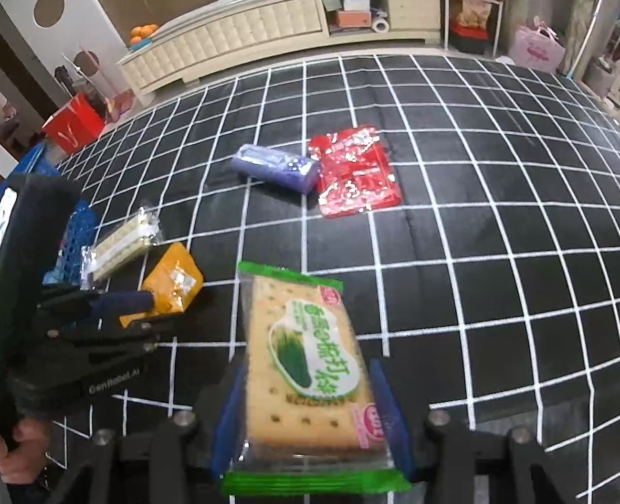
1. Tell me the distance between the camera and the surface at column 449, row 148. (Unit: inches) Roughly is fine. Leave out the unit.
9
2. Tell me the distance between the camera and the surface at column 521, row 412. (Unit: inches) Roughly is fine. Leave out the unit.
5
3. Tell me the distance between the camera and the surface at column 548, row 315. (Unit: inches) Roughly is fine. Leave out the unit.
6
4. Tell me the distance between the camera and the surface at column 485, row 70. (Unit: inches) Roughly is fine. Leave out the unit.
12
5. Tell me the distance between the camera and the surface at column 117, row 233. (Unit: inches) Roughly is fine. Leave out the unit.
10
6. Tell me the distance between the camera and the surface at column 171, row 125. (Unit: inches) Roughly is fine. Leave out the unit.
14
7. Where along the depth axis is the surface at column 425, row 408, counting from the camera? (Unit: inches) Roughly is fine. Leave out the unit.
3
8. How far is the surface at column 117, row 233 to the surface at column 548, row 315? (Unit: inches) Roughly is fine. Leave out the unit.
15
